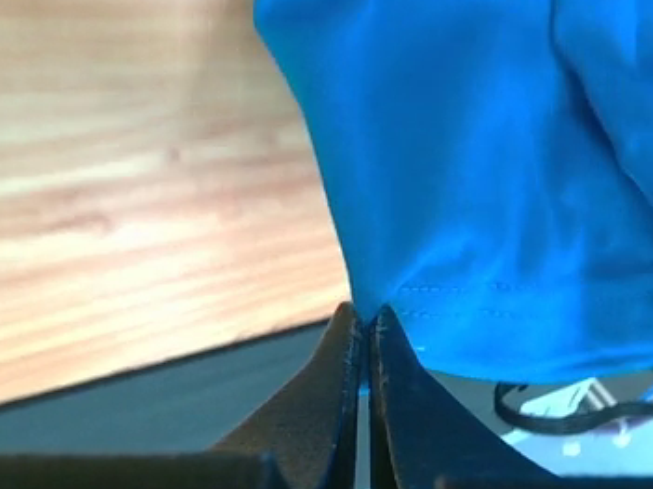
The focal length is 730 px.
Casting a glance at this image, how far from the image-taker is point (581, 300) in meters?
0.165

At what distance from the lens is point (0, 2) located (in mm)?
138

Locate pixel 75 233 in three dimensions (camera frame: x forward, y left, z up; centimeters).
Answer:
(17.9, 6.1, 0.3)

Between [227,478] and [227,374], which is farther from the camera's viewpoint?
[227,374]

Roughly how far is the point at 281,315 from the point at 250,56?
92 millimetres

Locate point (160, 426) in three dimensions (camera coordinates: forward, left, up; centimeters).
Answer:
(23.7, 5.3, -5.8)

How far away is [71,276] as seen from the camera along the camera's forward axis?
0.187 metres

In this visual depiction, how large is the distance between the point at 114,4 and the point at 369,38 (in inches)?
2.12

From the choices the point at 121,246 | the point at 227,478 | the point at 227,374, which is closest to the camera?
the point at 227,478

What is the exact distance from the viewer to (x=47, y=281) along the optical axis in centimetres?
18.5

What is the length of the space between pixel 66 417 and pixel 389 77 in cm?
13.7

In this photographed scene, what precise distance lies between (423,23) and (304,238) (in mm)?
75

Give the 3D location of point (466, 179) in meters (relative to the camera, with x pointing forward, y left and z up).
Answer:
(0.164, -0.032, 0.015)

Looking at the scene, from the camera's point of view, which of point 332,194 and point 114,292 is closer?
point 332,194

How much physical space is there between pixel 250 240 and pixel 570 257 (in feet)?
0.285

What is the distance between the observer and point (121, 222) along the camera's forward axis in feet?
0.598

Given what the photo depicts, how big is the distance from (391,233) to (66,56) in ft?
0.252

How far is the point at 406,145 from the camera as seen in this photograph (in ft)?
0.534

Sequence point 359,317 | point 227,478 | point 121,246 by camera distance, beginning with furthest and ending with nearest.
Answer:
point 121,246 > point 359,317 > point 227,478

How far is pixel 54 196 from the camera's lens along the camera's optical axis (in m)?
0.170

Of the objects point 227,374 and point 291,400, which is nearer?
point 291,400

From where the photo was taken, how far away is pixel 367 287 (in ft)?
0.500

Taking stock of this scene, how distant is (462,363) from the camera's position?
156 mm
